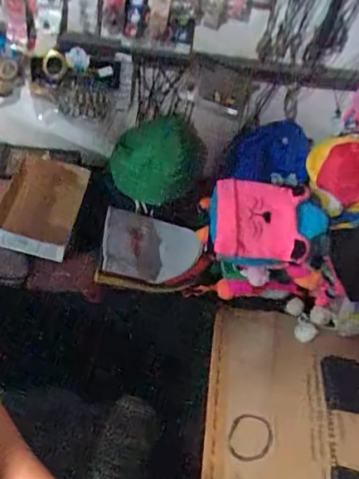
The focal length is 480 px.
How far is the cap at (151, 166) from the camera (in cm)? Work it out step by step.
Endpoints: (109, 159), (205, 159)
True size: about 24.3 cm
Apparent size = 205 - 109 = 96 px
Distance = focal length * true size / apparent size = 480 * 24.3 / 96 = 121.5 cm
